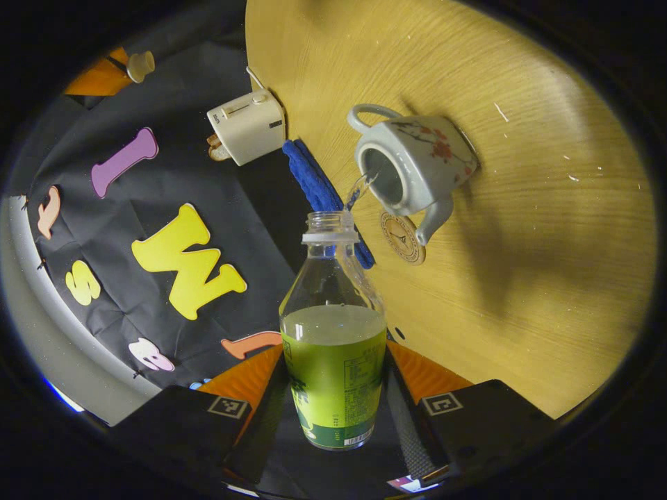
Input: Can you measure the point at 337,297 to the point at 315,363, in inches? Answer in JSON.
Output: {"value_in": 1.5}
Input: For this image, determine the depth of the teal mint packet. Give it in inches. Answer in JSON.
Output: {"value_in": null}
